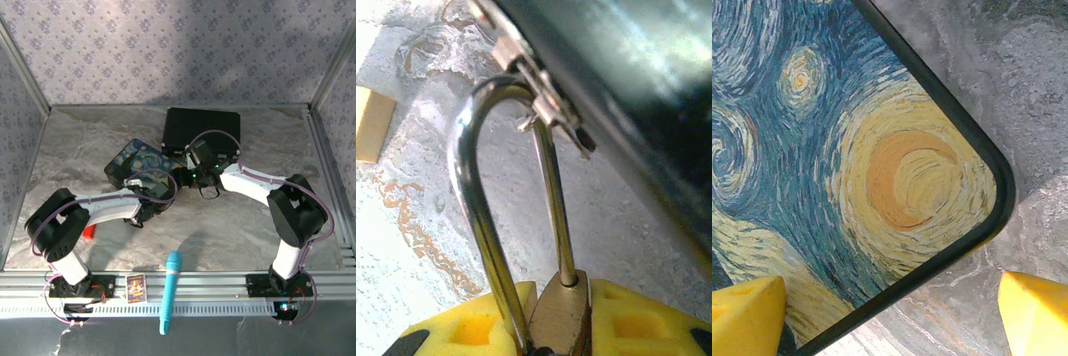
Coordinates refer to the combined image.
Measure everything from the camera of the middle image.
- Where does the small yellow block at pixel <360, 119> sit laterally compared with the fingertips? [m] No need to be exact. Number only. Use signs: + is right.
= -0.08
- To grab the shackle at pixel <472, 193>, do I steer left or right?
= left
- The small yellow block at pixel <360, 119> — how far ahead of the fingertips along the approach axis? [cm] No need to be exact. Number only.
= 5
